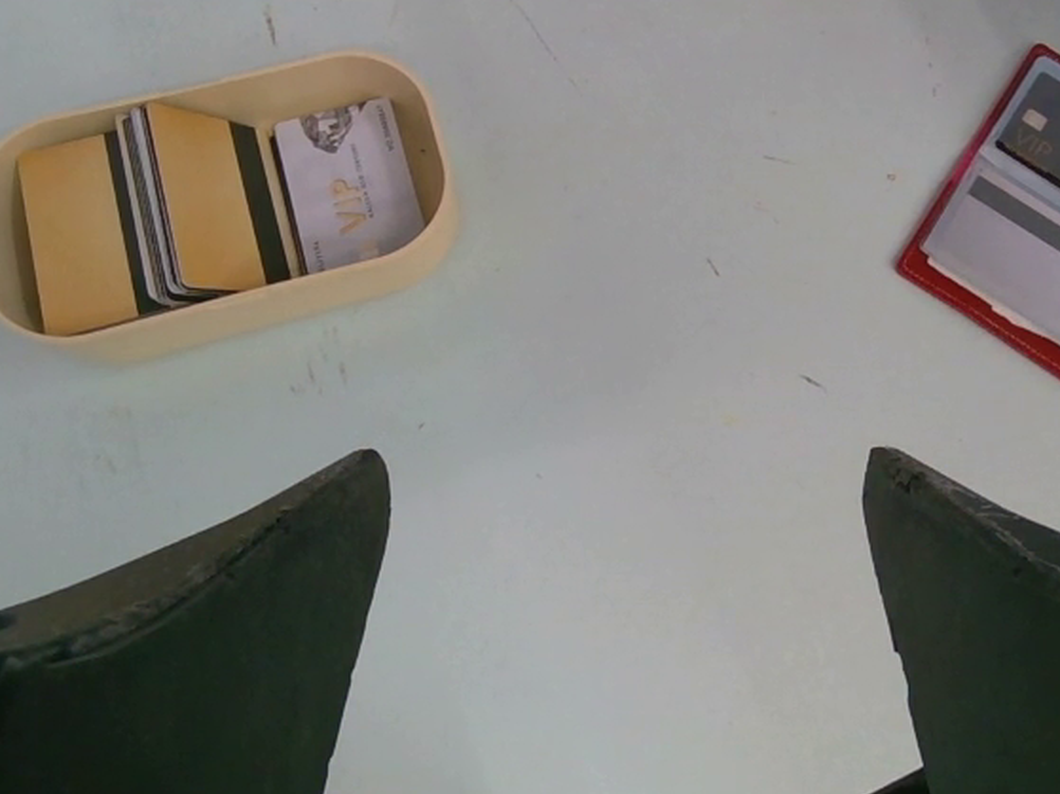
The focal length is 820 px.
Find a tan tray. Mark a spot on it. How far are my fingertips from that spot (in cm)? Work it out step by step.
Where the fingertips would meet: pixel (625, 466), depth ≈ 14.9 cm
Tan tray: pixel (270, 95), depth ≈ 36.1 cm
Ahead = object depth − fingertip depth = 36.1 − 14.9 = 21.2 cm
Right of the fingertips ≈ -16.0 cm
Down from the fingertips ≈ -14.0 cm
Total distance = √(ahead² + right² + down²) = √(21.2² + (-16.0)² + (-14.0)²) = 30.0 cm
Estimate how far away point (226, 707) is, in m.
0.09
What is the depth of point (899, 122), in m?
0.41
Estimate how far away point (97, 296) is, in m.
0.32
